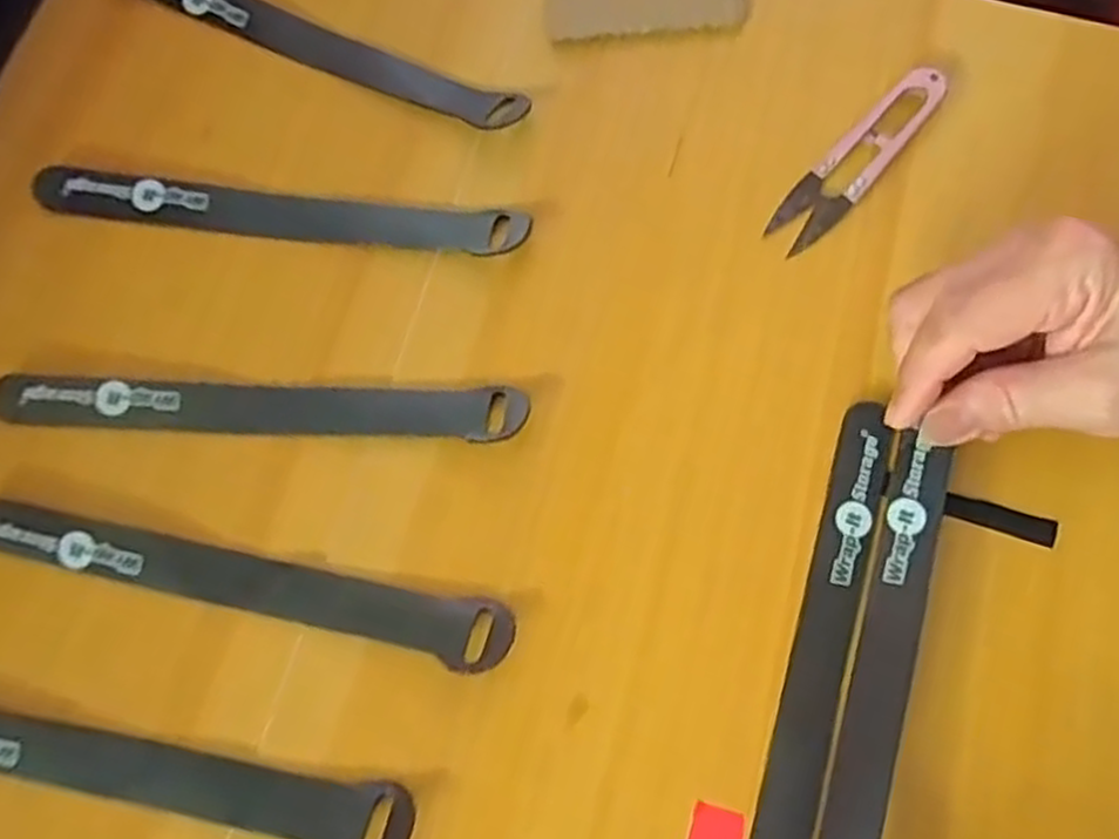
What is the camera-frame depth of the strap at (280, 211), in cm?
34.0
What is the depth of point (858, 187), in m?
0.347
